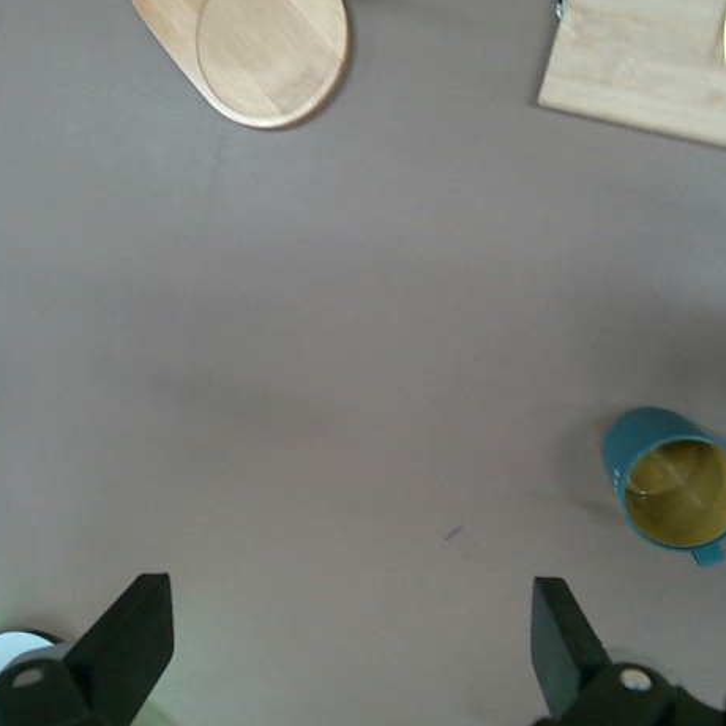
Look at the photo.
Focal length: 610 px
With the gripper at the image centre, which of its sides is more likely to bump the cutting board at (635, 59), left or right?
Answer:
right
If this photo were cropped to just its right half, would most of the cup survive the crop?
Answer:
yes
